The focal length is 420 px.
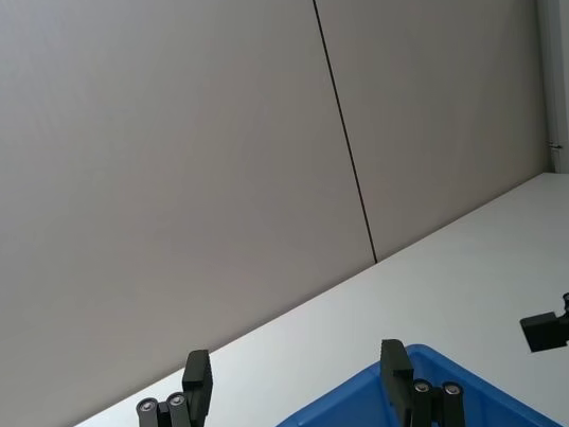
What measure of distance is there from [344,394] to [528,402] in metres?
0.163

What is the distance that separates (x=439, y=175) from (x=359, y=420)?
1.582 feet

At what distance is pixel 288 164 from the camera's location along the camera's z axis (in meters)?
0.567

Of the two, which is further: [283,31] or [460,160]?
[460,160]

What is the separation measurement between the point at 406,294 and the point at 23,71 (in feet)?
1.678

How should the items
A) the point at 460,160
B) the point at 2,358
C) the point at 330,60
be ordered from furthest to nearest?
the point at 460,160 → the point at 330,60 → the point at 2,358

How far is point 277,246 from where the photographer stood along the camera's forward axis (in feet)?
1.890

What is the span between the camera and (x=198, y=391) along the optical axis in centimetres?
16.0

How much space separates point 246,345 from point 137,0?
1.406 feet

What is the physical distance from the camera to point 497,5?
27.74 inches

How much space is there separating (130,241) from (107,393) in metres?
0.187

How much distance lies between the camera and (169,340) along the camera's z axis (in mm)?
519

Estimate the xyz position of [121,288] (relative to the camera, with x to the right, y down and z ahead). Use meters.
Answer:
(-0.191, 0.088, 0.482)

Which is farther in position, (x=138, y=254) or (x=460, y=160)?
(x=460, y=160)

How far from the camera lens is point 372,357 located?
454 mm

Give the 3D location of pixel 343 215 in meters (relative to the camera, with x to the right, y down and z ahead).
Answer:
(0.087, 0.003, 0.622)

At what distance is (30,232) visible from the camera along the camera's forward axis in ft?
1.406

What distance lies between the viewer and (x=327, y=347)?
1.616ft

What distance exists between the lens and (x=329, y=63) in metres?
0.575

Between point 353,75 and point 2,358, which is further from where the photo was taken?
point 353,75

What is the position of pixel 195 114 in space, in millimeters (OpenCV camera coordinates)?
(-107, -118, 498)

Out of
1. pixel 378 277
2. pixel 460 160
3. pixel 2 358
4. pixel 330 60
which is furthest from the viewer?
pixel 460 160

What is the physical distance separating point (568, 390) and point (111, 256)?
46.3 cm
